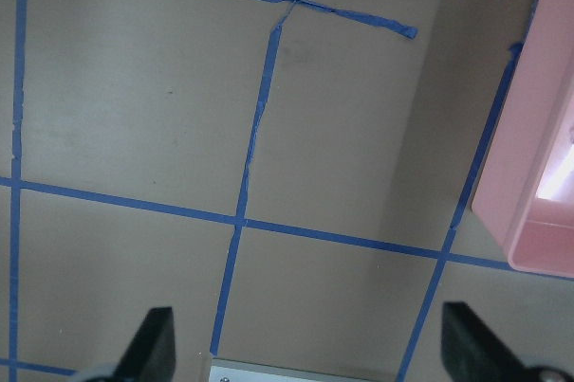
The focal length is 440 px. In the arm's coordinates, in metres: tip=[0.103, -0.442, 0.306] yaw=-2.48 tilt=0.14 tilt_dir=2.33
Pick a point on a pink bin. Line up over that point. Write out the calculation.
Pink bin: pixel (524, 196)
Where the gripper would land: (281, 141)
Error right in the picture ≈ 0.207 m
Error up in the picture ≈ -0.036 m
Picture right, in the arm's axes = (cos(yaw), sin(yaw)) = (cos(-2.48), sin(-2.48)) = (-0.789, -0.614)
Picture up, in the arm's axes = (-sin(yaw), cos(yaw)) = (0.614, -0.789)
Move = error right * picture right + error up * picture up = 0.207 * (-0.789, -0.614) + (-0.036) * (0.614, -0.789) = (-0.185, -0.099) m
Goal = tip + move = (0.103, -0.442) + (-0.185, -0.099) = (-0.082, -0.541) m
Distance to move = sqrt((-0.185)^2 + (-0.099)^2) = 0.210 m
Lined up before the move (within 0.02 m)? 0.210 >= 0.02, so no
